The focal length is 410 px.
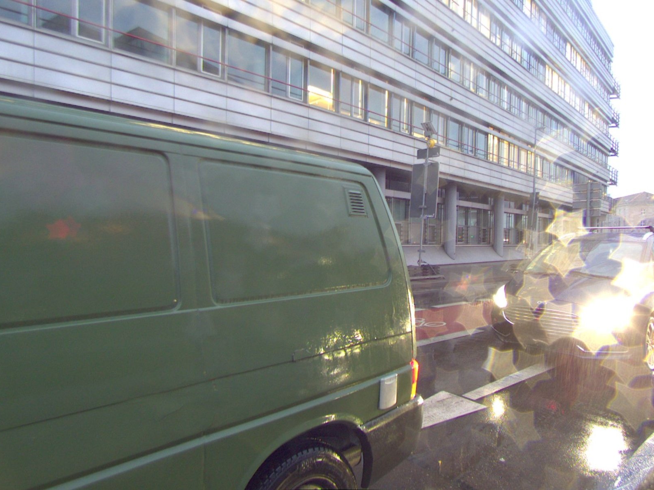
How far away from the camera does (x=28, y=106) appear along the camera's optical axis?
1171mm

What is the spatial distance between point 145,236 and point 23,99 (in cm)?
51

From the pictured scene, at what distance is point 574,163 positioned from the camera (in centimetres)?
3326

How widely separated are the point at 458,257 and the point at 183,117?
841 inches

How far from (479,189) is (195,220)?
2535 cm

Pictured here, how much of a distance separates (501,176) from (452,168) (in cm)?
564

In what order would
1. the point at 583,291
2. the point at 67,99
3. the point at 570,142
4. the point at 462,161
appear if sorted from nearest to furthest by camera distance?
the point at 67,99 → the point at 583,291 → the point at 462,161 → the point at 570,142

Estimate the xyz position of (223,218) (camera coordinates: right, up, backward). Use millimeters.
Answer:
(-382, 95, -1513)

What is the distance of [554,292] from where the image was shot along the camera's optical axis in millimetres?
5070

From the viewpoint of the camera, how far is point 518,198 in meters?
28.6

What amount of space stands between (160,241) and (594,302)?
500cm

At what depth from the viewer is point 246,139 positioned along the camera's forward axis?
1649mm

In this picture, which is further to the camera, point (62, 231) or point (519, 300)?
point (519, 300)

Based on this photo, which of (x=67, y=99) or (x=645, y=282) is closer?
(x=67, y=99)

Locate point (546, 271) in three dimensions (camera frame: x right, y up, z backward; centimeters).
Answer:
(308, -36, -564)

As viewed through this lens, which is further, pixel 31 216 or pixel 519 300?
pixel 519 300

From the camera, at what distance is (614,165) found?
43480mm

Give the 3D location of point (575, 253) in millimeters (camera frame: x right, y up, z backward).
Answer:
(4855, -162, -7848)

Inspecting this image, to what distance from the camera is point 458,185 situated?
74.6ft

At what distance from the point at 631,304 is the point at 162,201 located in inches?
208

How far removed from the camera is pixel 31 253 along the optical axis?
1.11m

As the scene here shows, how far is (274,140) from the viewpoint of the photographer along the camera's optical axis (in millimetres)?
1780

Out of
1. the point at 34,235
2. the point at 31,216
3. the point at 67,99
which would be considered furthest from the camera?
the point at 67,99
